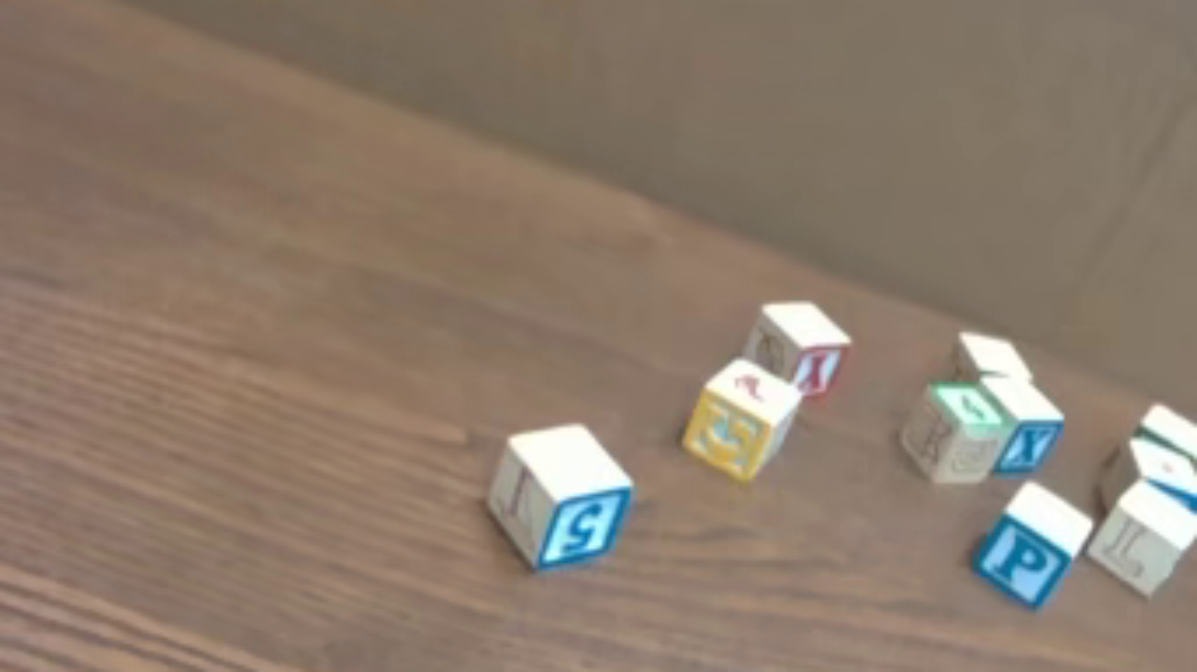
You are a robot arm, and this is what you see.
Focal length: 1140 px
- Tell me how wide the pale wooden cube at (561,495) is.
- 0.040 m
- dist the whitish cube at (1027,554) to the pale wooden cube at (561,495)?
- 0.183 m
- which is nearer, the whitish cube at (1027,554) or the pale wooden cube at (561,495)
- The pale wooden cube
